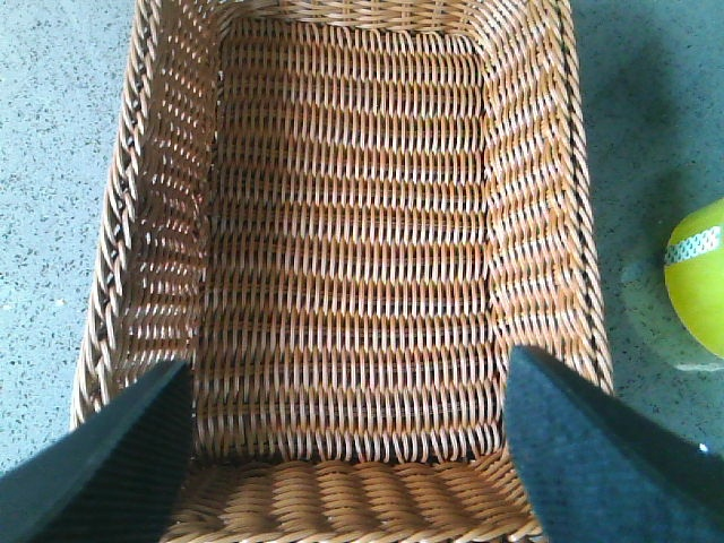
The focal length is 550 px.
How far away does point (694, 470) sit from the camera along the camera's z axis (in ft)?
0.228

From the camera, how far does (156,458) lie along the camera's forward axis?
90 mm

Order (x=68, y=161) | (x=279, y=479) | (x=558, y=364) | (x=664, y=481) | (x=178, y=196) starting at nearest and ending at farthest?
(x=664, y=481)
(x=558, y=364)
(x=279, y=479)
(x=178, y=196)
(x=68, y=161)

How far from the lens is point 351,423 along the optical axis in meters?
0.299

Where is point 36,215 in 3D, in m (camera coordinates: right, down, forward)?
(-0.195, -0.019, 0.335)

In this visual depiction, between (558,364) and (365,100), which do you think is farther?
(365,100)

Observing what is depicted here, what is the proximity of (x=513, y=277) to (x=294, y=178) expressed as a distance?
0.142 metres

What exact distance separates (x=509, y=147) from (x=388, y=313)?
0.408 feet

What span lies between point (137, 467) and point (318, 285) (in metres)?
0.237

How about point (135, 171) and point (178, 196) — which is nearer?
point (135, 171)

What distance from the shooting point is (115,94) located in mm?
358

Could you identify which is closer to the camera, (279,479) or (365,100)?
(279,479)

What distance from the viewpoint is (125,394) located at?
0.299 ft

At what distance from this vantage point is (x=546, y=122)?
315mm

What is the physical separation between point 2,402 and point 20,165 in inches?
5.52

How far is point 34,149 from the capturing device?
34.6 cm

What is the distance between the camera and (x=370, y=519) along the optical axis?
0.789 ft

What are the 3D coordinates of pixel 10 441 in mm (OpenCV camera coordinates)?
(-191, 106, 303)

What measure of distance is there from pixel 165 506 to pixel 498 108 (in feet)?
1.026

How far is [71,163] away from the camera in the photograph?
0.345 metres

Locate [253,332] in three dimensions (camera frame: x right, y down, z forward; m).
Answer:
(-0.060, 0.047, 0.308)

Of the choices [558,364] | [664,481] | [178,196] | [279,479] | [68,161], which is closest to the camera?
[664,481]
